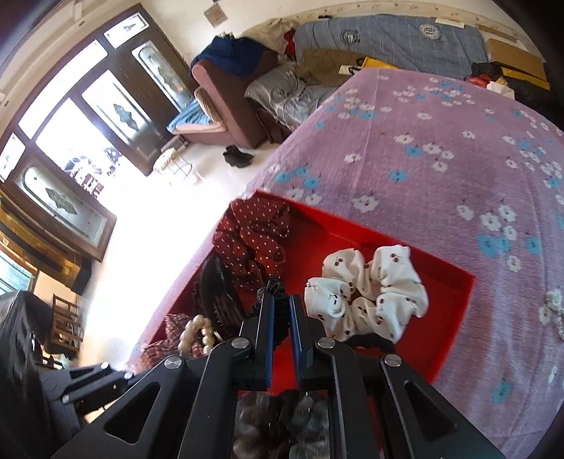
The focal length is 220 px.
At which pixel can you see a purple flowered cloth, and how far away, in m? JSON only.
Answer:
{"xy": [441, 148], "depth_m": 0.210}

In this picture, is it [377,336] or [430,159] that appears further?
[430,159]

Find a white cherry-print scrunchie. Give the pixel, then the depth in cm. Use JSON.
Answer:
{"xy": [367, 293], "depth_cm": 15.3}

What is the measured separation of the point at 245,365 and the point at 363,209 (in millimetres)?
197

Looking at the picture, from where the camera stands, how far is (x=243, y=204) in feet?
0.685

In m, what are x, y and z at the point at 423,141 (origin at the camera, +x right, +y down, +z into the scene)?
(0.201, -0.141, 0.226)

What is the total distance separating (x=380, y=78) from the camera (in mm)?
343

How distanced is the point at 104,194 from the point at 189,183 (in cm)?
325.0

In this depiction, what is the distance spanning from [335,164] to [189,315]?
25.5 centimetres

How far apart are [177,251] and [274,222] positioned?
159.1cm

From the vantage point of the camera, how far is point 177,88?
2492 millimetres

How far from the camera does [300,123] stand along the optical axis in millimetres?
1220

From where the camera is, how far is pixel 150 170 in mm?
2842

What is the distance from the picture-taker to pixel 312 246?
8.47 inches

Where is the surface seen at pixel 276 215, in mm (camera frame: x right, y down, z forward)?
(-2, -27, 209)

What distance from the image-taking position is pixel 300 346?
0.079 m

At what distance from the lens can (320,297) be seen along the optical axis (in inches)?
5.97

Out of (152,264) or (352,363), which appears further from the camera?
(152,264)

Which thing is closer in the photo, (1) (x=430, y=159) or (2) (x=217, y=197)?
(1) (x=430, y=159)
